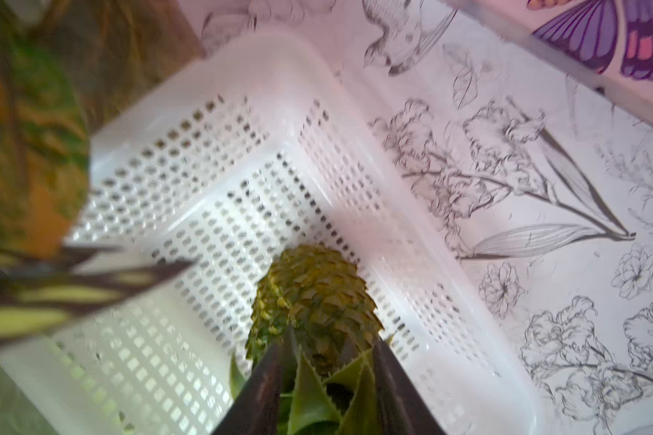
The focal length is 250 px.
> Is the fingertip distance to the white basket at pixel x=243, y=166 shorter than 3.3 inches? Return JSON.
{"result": false}
